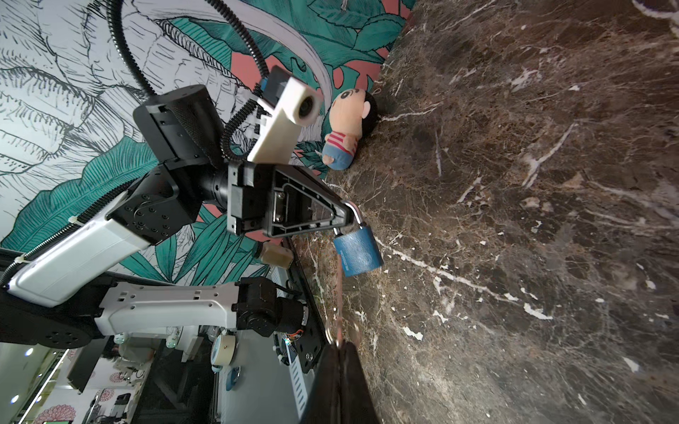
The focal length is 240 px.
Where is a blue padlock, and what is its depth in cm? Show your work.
Pixel: (358, 253)
Endpoints: (334, 244), (371, 230)
Size in the image = √((371 − 334)² + (244 − 230)²) = 40 px
Real size ≈ 3.5 cm
Distance = focal length × real size ÷ size in the image = 240 × 3.5 ÷ 40 = 21.0 cm
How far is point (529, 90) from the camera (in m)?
0.288
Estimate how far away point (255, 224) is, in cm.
23.2
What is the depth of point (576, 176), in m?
0.224
